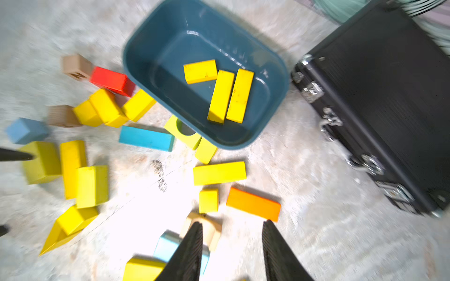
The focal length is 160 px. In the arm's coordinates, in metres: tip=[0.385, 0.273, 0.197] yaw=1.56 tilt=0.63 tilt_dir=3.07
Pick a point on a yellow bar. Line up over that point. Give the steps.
Yellow bar: pixel (228, 172)
Where the gripper would land: (223, 188)
Error right in the image ≈ 0.009 m
Error up in the image ≈ 0.027 m
Image right, in the arm's axes = (cos(yaw), sin(yaw)) = (cos(1.56), sin(1.56)) = (0.011, 1.000)
Image up, in the arm's axes = (-sin(yaw), cos(yaw)) = (-1.000, 0.011)
Move = error right × image right + error up × image up = 0.009 × (0.011, 1.000) + 0.027 × (-1.000, 0.011) = (-0.027, 0.009) m
Target = tip + move = (0.385, 0.273) + (-0.027, 0.009) = (0.358, 0.282) m
Distance to move = √((-0.027)² + 0.009²) = 0.028 m
Lined up before the move (within 0.02 m)? 0.028 ≥ 0.02, so no
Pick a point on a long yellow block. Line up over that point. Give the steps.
Long yellow block: pixel (244, 77)
Where the gripper would land: (223, 188)
Error right in the image ≈ 0.036 m
Error up in the image ≈ 0.185 m
Image right, in the arm's axes = (cos(yaw), sin(yaw)) = (cos(1.56), sin(1.56)) = (0.011, 1.000)
Image up, in the arm's axes = (-sin(yaw), cos(yaw)) = (-1.000, 0.011)
Move = error right × image right + error up × image up = 0.036 × (0.011, 1.000) + 0.185 × (-1.000, 0.011) = (-0.185, 0.038) m
Target = tip + move = (0.385, 0.273) + (-0.185, 0.038) = (0.200, 0.311) m
Distance to move = √((-0.185)² + 0.038²) = 0.189 m
Lined up before the move (within 0.02 m)? 0.189 ≥ 0.02, so no
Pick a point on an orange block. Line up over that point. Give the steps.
Orange block: pixel (258, 206)
Where the gripper would land: (223, 188)
Error right in the image ≈ 0.059 m
Error up in the image ≈ -0.026 m
Image right, in the arm's axes = (cos(yaw), sin(yaw)) = (cos(1.56), sin(1.56)) = (0.011, 1.000)
Image up, in the arm's axes = (-sin(yaw), cos(yaw)) = (-1.000, 0.011)
Move = error right × image right + error up × image up = 0.059 × (0.011, 1.000) + (-0.026) × (-1.000, 0.011) = (0.027, 0.059) m
Target = tip + move = (0.385, 0.273) + (0.027, 0.059) = (0.412, 0.332) m
Distance to move = √(0.027² + 0.059²) = 0.065 m
Lined up before the move (within 0.02 m)? 0.065 ≥ 0.02, so no
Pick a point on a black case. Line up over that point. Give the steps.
Black case: pixel (372, 78)
Where the gripper would land: (223, 188)
Error right in the image ≈ 0.240 m
Error up in the image ≈ 0.170 m
Image right, in the arm's axes = (cos(yaw), sin(yaw)) = (cos(1.56), sin(1.56)) = (0.011, 1.000)
Image up, in the arm's axes = (-sin(yaw), cos(yaw)) = (-1.000, 0.011)
Move = error right × image right + error up × image up = 0.240 × (0.011, 1.000) + 0.170 × (-1.000, 0.011) = (-0.167, 0.242) m
Target = tip + move = (0.385, 0.273) + (-0.167, 0.242) = (0.218, 0.515) m
Distance to move = √((-0.167)² + 0.242²) = 0.294 m
Lined up before the move (within 0.02 m)? 0.294 ≥ 0.02, so no
